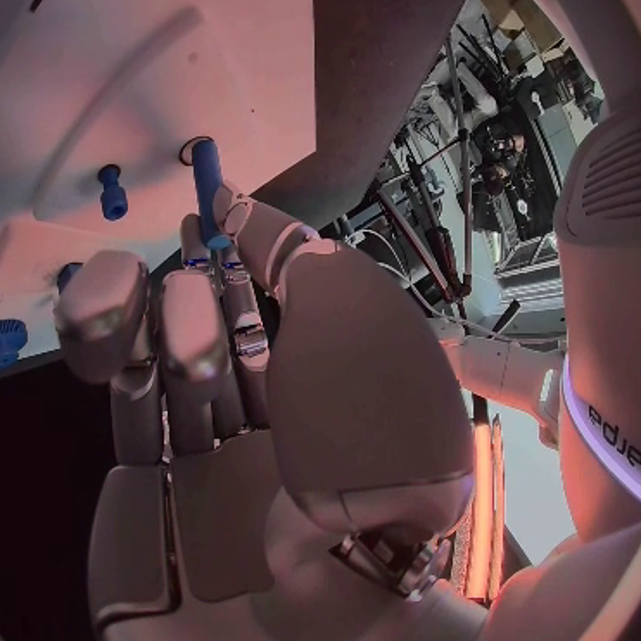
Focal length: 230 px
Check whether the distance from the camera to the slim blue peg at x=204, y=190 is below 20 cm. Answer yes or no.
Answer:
Yes
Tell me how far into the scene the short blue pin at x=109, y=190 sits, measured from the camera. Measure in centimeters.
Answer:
7.0 cm
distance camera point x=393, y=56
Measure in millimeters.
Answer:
133 mm
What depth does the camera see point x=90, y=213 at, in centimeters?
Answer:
8.3 cm
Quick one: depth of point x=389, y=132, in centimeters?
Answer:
27.2 cm
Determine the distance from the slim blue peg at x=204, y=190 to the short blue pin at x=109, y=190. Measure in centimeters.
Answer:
4.9 cm
